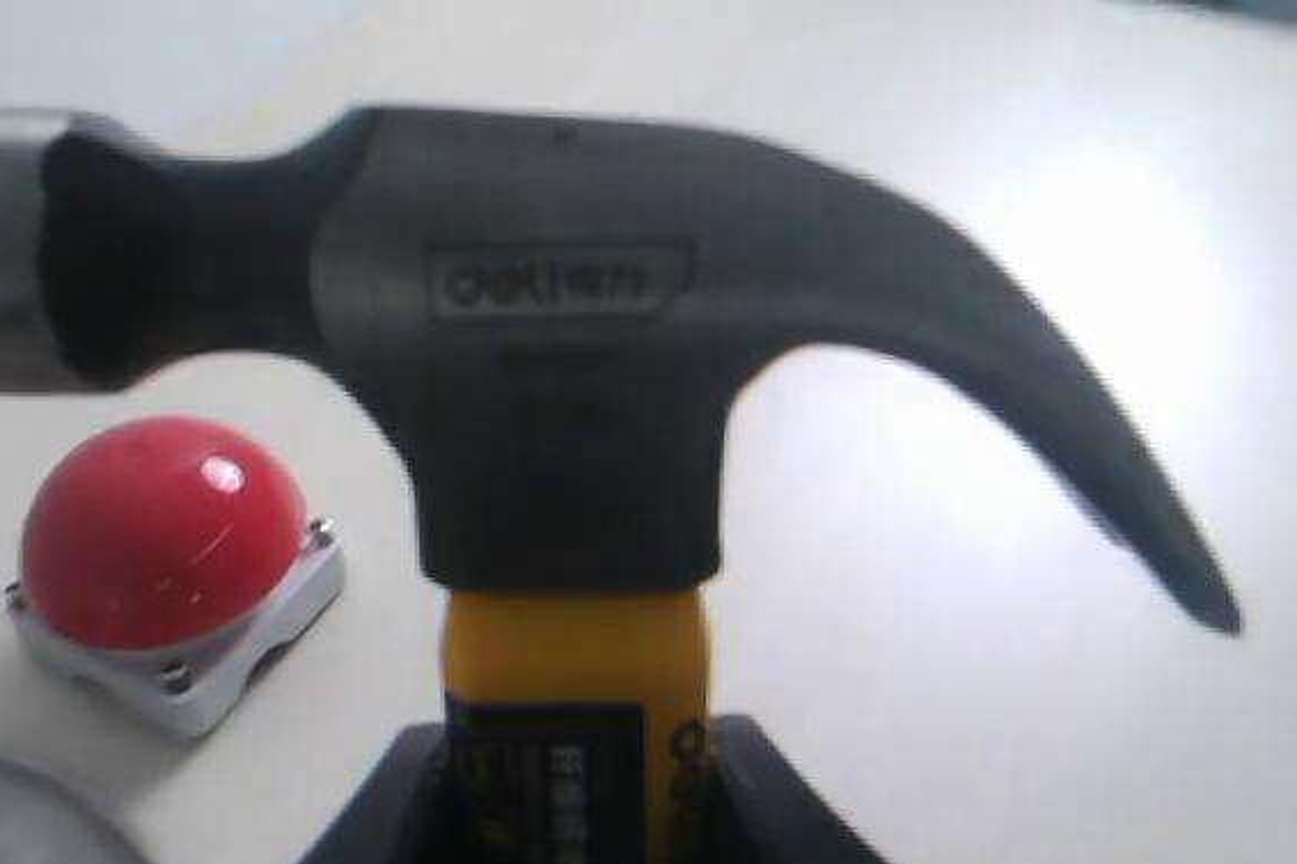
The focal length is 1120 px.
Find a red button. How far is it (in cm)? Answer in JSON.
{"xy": [163, 528], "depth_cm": 34.6}
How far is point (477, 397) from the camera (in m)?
0.082
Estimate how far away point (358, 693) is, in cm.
38.0
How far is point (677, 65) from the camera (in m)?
0.649
